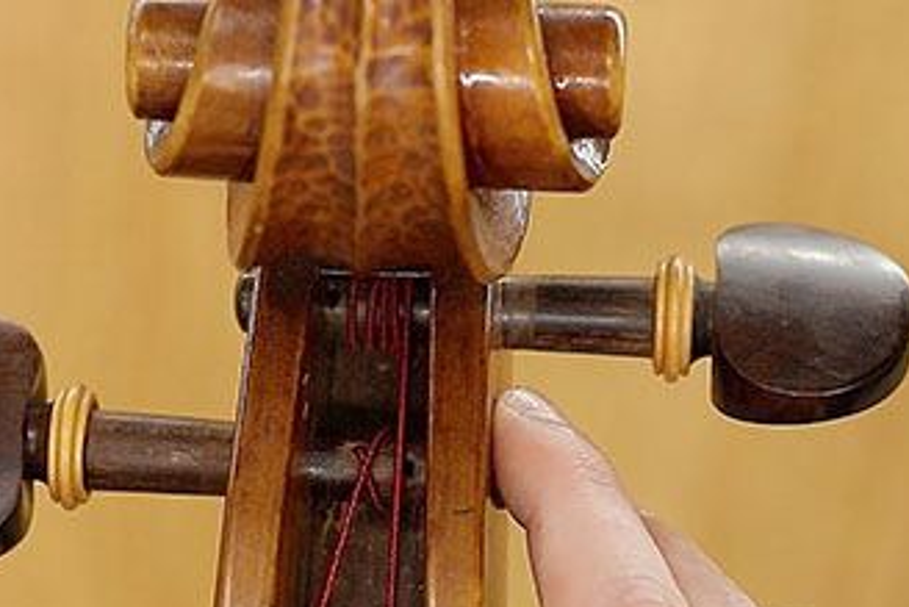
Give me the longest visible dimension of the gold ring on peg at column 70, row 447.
0.8 inches

